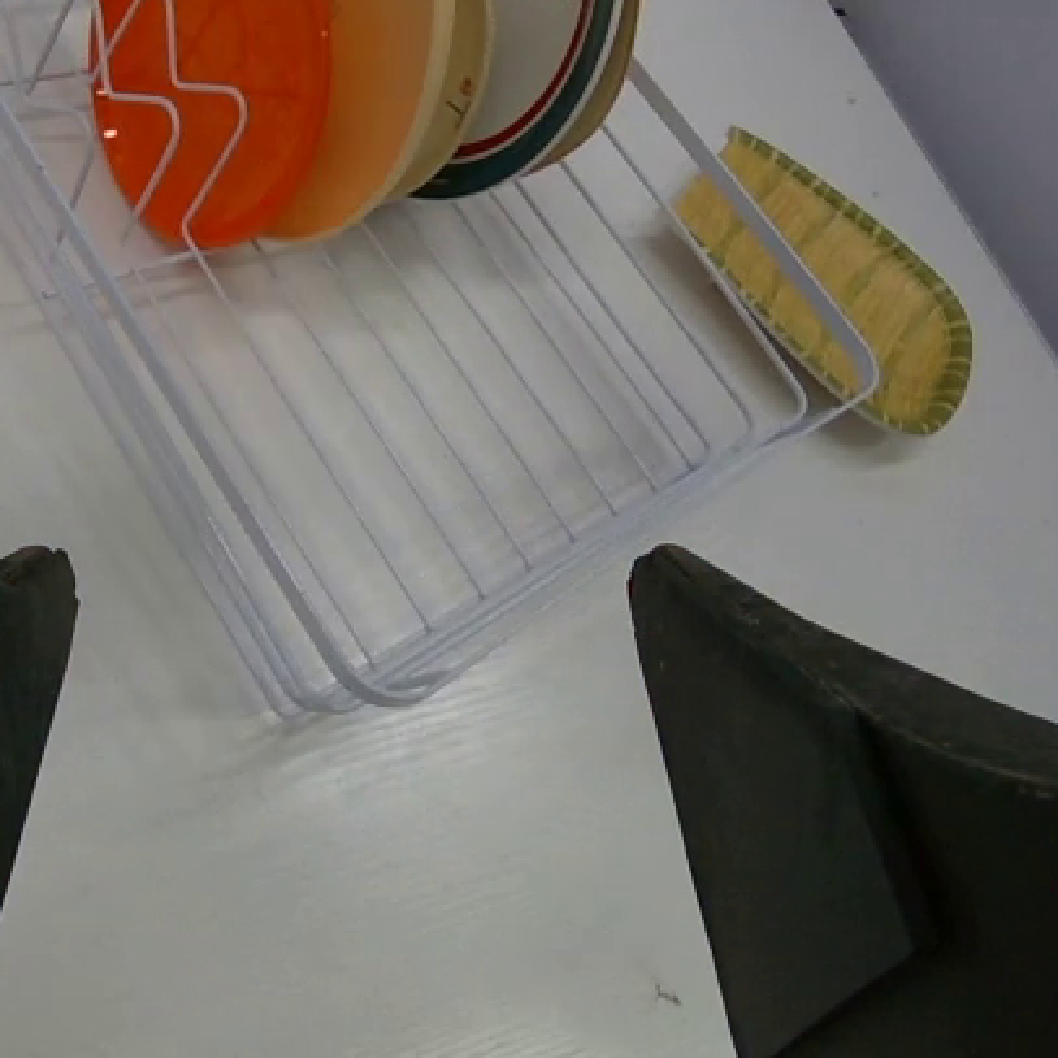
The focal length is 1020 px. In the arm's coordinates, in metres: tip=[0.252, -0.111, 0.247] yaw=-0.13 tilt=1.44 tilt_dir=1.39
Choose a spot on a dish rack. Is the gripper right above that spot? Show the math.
Dish rack: pixel (393, 427)
Where the gripper would land: (102, 841)
Error right in the picture ~ 0.106 m
Error up in the picture ~ 0.189 m
Picture right, in the arm's axes = (cos(yaw), sin(yaw)) = (cos(-0.13), sin(-0.13)) = (0.992, -0.130)
Picture up, in the arm's axes = (-sin(yaw), cos(yaw)) = (0.130, 0.992)
Move = error right * picture right + error up * picture up = 0.106 * (0.992, -0.130) + 0.189 * (0.130, 0.992) = (0.130, 0.174) m
Target = tip + move = (0.252, -0.111) + (0.130, 0.174) = (0.382, 0.063) m
Length of the move = sqrt(0.130**2 + 0.174**2) = 0.217 m
Lined up (within 0.02 m)? 0.217 >= 0.02, so no
